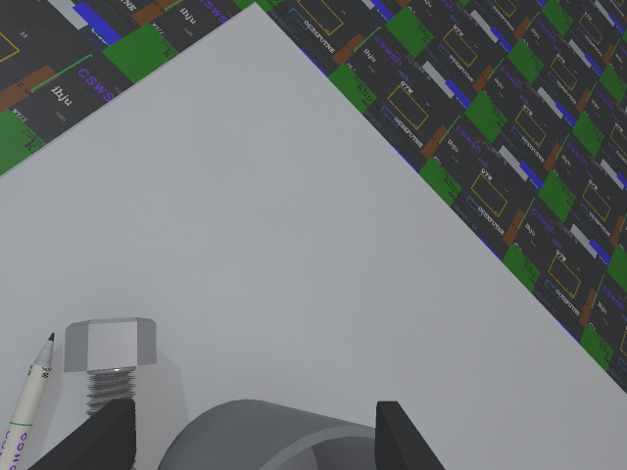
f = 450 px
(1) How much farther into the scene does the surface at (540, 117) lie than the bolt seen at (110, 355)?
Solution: about 129.0 cm
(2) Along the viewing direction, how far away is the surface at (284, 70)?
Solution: about 28.6 cm
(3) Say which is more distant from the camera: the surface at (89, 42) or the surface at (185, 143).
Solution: the surface at (89, 42)
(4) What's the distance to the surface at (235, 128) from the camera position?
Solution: about 26.1 cm
